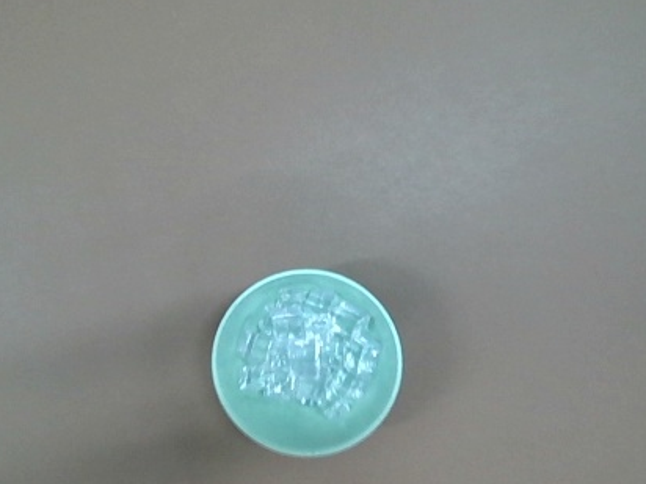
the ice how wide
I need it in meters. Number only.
0.101
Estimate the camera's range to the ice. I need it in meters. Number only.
0.454
